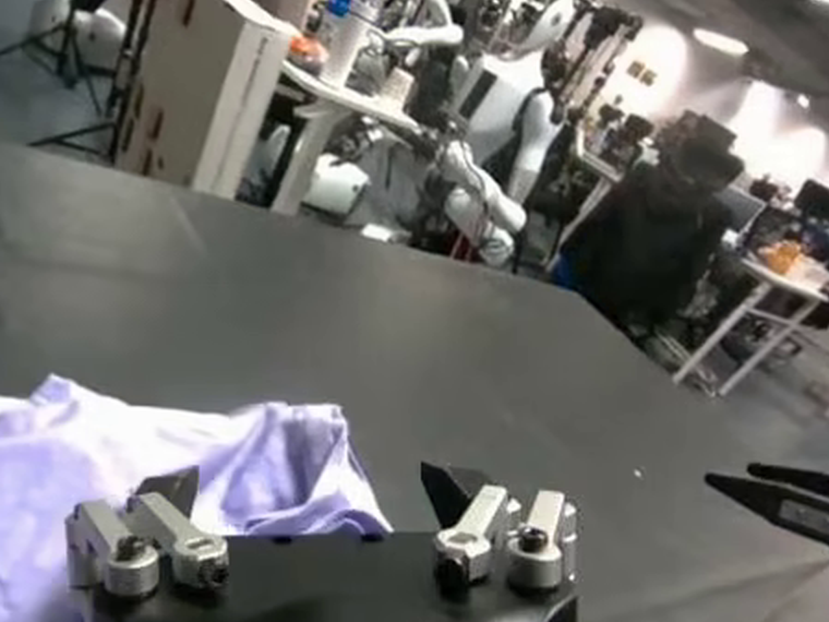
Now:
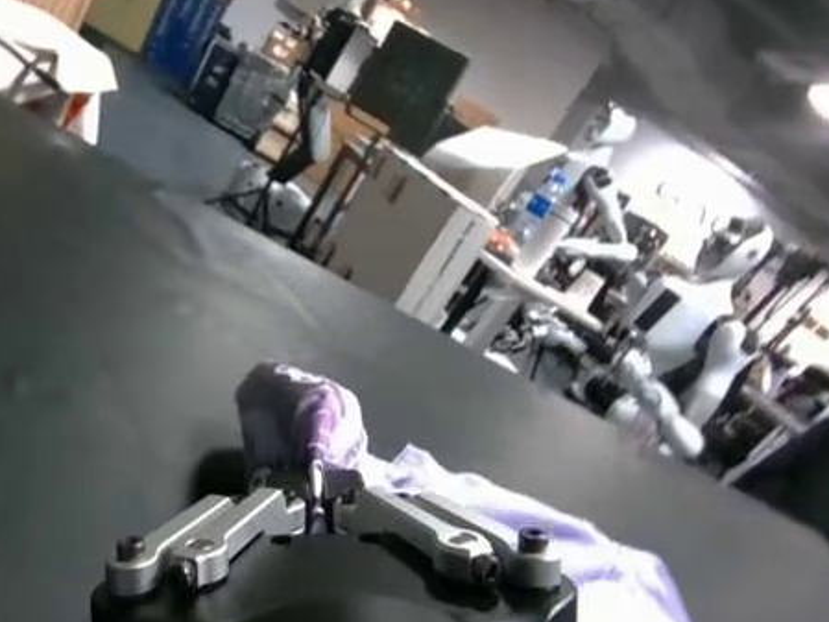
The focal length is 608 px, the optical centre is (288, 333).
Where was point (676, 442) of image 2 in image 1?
[502, 219]
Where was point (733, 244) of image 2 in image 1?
[539, 12]
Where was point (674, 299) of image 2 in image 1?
[492, 80]
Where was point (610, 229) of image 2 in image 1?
[434, 11]
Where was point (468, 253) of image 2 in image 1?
[267, 75]
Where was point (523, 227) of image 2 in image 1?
[328, 31]
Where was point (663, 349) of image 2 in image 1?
[487, 132]
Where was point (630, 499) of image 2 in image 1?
[377, 323]
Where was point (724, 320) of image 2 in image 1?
[536, 93]
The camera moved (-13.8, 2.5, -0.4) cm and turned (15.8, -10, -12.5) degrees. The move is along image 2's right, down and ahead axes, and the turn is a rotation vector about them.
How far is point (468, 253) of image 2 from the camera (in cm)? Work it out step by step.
Same point in image 1: (267, 75)
Lens distortion: small
With the camera's turn undone = (267, 75) rotated by (-15.8, 10, 12.5) degrees = (407, 266)
Disparity in x = 407 − 468 = -61 px
Pixels from centre = 407 − 288 = 119 px
Depth = (focal length × move right − pixels from centre × move ahead) / disparity = (608 × (-13.8) − 119 × (-0.4)) / (-61) = (-8390.4 − (-47.6)) / (-61) = -8342.8 / (-61) = 136.8 cm
